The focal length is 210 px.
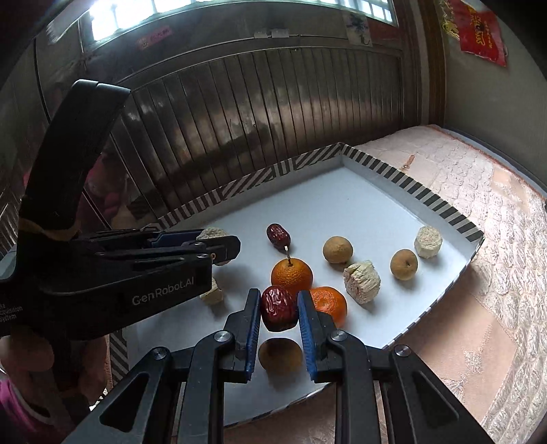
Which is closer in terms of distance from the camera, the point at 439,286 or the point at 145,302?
the point at 145,302

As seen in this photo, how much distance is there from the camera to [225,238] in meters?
0.157

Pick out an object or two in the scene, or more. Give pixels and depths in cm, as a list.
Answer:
- brown longan (280, 355): 10.9 cm
- red date (279, 309): 10.7 cm

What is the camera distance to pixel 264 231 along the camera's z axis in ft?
0.730

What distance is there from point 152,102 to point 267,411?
0.340 metres

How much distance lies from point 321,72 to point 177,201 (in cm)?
32.8

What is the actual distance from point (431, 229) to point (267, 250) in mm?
159

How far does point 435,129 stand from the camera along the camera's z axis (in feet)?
1.226

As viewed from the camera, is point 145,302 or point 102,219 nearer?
point 145,302

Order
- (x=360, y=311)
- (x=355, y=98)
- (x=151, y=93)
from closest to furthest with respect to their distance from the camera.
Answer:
1. (x=360, y=311)
2. (x=151, y=93)
3. (x=355, y=98)

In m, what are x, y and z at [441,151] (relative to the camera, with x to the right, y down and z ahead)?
(0.330, -0.180, 0.291)

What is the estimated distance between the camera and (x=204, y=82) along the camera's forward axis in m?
0.210

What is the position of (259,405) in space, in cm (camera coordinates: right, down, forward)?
(-1.0, 10.9, 11.0)

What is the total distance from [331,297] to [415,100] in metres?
0.634

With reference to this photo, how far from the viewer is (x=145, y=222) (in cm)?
27.6

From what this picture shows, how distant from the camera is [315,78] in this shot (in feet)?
0.902

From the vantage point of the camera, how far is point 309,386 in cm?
11.5

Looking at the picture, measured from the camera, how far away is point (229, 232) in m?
0.232
